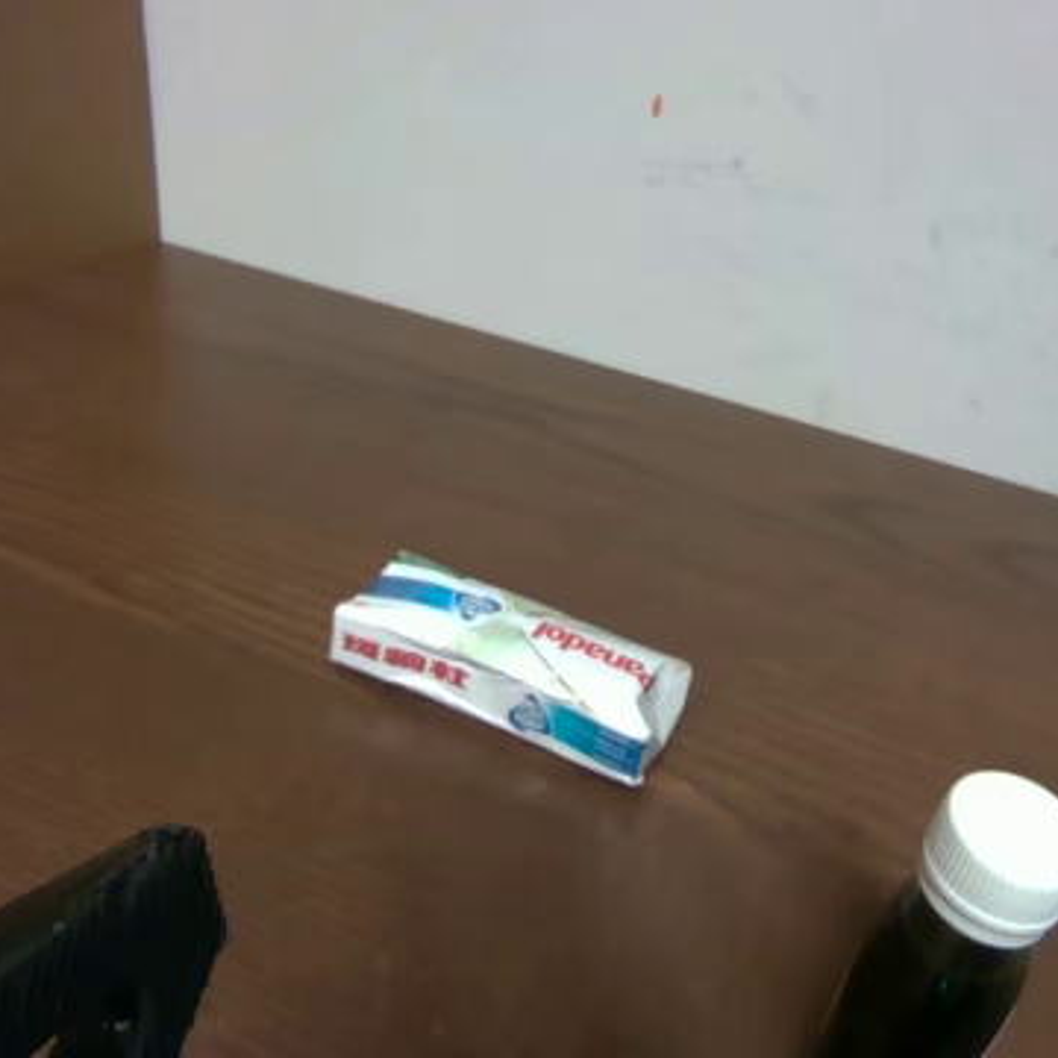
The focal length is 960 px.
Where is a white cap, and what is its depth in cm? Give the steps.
Pixel: (1003, 850)
Endpoints: (958, 926), (1047, 792)
Apparent span = sqrt((1047 - 958)**2 + (926 - 792)**2) = 161 px
Real span ~ 3.3 cm
Distance = focal length * real span / apparent span = 960 * 3.3 / 161 = 19.7 cm
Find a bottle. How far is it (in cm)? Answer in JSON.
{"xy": [938, 971], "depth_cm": 19.1}
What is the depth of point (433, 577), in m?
0.35
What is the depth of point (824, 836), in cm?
32.6
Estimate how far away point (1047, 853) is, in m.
0.18
